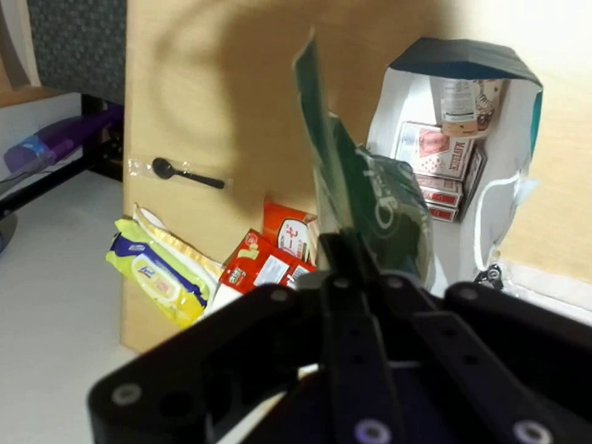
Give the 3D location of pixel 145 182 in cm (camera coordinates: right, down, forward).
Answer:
(-26.9, -7.1, 79.2)

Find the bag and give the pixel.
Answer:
(464, 58)

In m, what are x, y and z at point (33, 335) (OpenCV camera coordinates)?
(-0.593, 0.257, 0.982)

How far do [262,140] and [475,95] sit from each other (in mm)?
306

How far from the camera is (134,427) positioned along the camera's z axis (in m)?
0.078

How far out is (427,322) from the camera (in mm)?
104

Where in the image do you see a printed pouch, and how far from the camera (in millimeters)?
(467,104), 534 millimeters

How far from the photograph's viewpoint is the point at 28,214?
1346 millimetres

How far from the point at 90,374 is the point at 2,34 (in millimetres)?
872

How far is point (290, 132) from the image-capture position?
0.677 metres

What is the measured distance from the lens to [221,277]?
2.422ft

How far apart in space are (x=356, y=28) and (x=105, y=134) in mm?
1293

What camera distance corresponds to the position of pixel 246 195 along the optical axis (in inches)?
29.23

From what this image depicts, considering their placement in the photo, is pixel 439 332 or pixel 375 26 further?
pixel 375 26

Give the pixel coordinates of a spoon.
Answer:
[187, 174]

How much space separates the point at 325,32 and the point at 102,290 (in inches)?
34.78

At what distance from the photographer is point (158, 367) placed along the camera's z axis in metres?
0.091

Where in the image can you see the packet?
[391, 203]

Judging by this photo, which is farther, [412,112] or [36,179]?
[36,179]

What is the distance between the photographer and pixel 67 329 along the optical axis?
3.336 ft

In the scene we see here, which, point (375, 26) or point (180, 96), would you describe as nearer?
point (375, 26)
